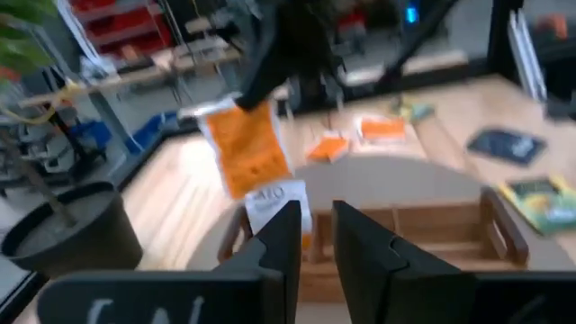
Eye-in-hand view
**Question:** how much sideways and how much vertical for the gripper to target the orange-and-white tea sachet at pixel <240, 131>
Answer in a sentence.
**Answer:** 4.9 centimetres left and 0.2 centimetres up should do it.

